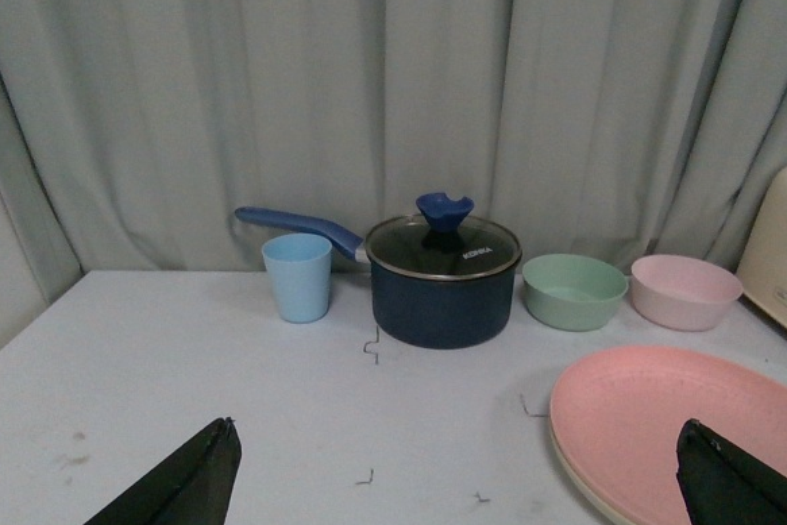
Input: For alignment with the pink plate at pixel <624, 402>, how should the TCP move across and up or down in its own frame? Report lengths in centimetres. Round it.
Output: The gripper should go 19 cm right and 24 cm down.
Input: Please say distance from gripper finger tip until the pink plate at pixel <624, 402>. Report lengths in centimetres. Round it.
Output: Around 43 cm, I'd say.
